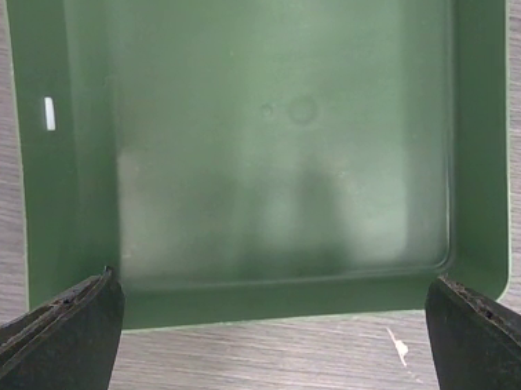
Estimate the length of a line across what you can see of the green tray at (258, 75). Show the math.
True size ≈ 19.5 cm
Edge pixels: (18, 109), (505, 107)
Size in pixels = √((505 - 18)² + (109 - 107)²) = 487 px
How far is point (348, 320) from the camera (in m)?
0.285
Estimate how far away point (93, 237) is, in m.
0.266
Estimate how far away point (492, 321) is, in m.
0.107
